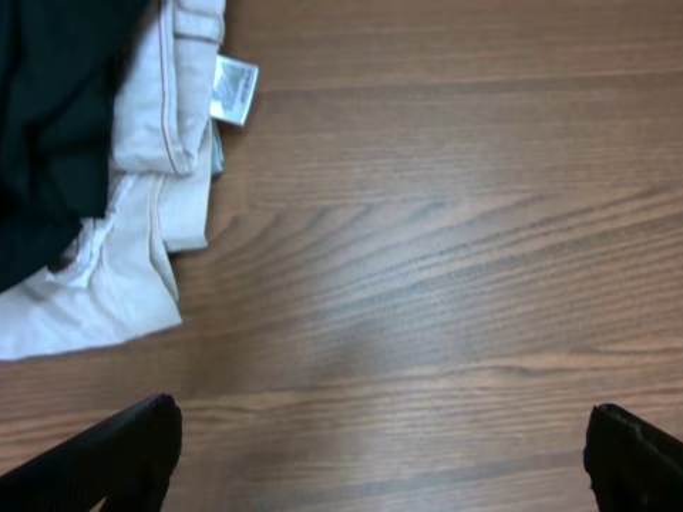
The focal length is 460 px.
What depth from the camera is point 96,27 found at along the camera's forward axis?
209 millimetres

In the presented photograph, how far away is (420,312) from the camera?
0.329 metres

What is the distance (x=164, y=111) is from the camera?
0.819 feet

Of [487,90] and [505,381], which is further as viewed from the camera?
[487,90]

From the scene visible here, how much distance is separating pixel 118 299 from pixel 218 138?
0.125 meters

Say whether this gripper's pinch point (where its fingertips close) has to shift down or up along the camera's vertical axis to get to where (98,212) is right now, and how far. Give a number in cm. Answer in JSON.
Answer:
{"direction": "up", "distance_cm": 5.6}

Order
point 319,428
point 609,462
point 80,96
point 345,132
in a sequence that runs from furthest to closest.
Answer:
point 345,132
point 319,428
point 80,96
point 609,462

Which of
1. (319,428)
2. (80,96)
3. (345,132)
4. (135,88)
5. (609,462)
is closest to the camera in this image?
(609,462)

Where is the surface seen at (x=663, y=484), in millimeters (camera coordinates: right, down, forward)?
(50, 36, 66)

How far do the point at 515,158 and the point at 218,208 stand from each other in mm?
223

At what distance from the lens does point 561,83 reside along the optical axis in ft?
1.154

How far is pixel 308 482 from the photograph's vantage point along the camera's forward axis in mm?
314

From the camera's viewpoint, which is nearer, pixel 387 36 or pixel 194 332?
pixel 194 332

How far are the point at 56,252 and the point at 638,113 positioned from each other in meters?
0.411

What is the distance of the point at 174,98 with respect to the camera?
0.823 feet

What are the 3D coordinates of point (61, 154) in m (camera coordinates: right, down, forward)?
(-0.127, -0.047, 0.224)

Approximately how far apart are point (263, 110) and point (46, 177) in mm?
157

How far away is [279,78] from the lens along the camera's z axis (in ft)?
1.127

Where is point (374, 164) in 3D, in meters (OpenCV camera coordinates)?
(0.025, -0.067, 0.339)

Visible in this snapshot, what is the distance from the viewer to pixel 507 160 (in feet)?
1.126

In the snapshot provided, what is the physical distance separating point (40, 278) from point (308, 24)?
0.806 feet

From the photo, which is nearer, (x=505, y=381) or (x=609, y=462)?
(x=609, y=462)

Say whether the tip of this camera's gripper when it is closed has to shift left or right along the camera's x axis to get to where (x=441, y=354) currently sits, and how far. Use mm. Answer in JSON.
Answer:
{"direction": "right", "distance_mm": 64}

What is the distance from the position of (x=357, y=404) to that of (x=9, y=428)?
0.222 meters

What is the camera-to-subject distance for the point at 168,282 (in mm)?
287

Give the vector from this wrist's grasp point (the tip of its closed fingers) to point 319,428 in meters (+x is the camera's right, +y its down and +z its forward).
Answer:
(-0.023, 0.084, 0.223)

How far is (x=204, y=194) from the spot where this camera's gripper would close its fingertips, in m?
0.213
